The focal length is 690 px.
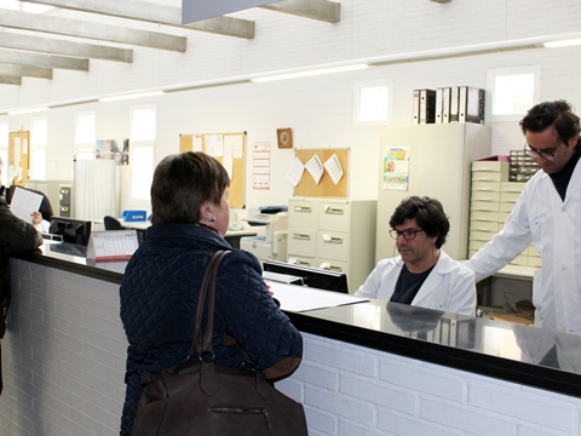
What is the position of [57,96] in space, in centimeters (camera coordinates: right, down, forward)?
(-418, -218, 1233)

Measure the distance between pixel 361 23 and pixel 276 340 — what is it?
6.11 metres

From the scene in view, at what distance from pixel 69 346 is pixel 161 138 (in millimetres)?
7198

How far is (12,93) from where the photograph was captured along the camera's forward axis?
13.9 metres

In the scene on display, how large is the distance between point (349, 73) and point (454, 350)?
603 cm

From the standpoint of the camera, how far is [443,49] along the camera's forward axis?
601 cm

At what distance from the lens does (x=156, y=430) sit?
4.92ft

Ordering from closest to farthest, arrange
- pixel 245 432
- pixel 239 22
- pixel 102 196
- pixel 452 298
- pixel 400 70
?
pixel 245 432 < pixel 452 298 < pixel 400 70 < pixel 239 22 < pixel 102 196

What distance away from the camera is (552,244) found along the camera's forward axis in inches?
114

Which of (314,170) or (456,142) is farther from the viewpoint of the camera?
(314,170)

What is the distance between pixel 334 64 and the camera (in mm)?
6009

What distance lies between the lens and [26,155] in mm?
13641

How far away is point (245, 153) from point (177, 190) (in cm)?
702

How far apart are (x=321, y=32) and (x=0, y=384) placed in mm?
5435

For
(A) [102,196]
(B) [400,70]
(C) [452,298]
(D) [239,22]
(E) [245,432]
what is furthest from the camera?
(A) [102,196]

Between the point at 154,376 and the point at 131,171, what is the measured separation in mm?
9367

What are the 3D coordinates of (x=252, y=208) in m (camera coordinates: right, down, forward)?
(-0.44, -0.10, 7.89)

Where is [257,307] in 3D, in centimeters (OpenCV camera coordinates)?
(-7, 20, 153)

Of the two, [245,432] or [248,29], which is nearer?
[245,432]

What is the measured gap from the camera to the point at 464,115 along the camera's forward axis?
5858 mm

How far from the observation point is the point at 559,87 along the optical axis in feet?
18.6

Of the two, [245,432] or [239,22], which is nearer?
[245,432]

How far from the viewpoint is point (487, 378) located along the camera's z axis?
150 centimetres
